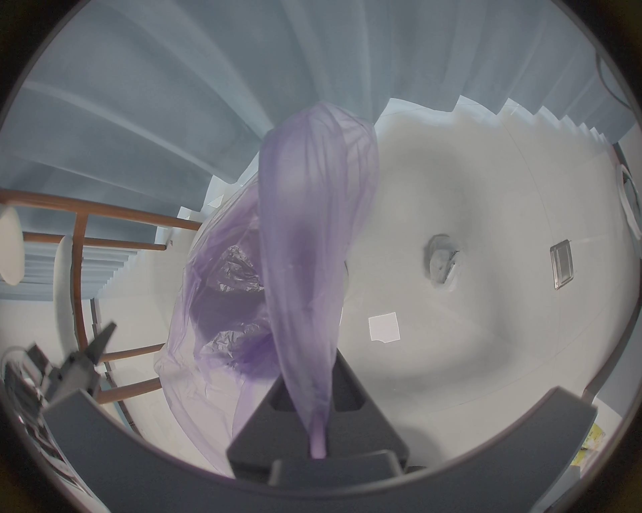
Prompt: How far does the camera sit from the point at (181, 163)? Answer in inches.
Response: 14.8 in

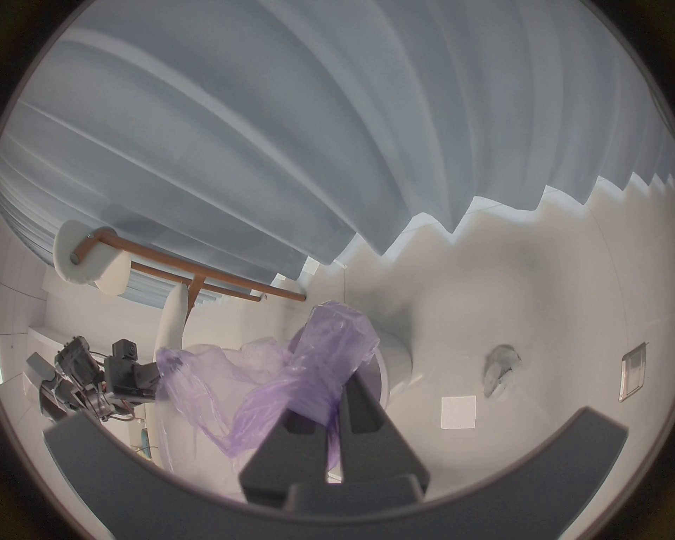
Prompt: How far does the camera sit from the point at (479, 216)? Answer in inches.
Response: 16.3 in

